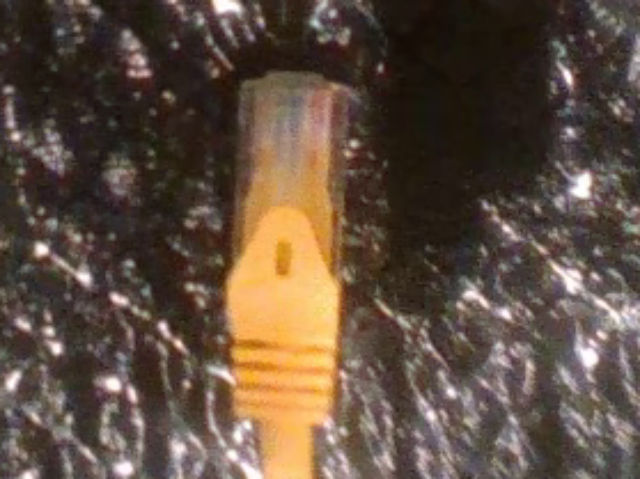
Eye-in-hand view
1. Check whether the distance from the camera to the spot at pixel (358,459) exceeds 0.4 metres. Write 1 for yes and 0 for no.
0
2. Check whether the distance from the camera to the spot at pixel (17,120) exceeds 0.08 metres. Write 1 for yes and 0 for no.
1
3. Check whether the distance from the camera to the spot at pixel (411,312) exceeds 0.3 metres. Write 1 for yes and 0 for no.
0
